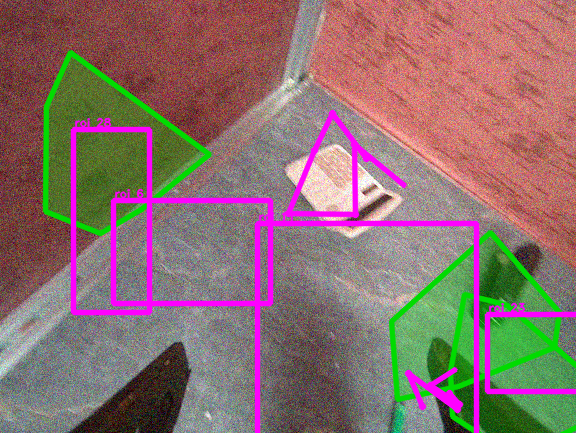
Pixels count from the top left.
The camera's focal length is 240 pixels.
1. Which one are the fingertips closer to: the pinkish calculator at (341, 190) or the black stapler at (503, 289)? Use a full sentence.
Of the pinkish calculator at (341, 190) and the black stapler at (503, 289), the one closer to the gripper's fingertips is the pinkish calculator.
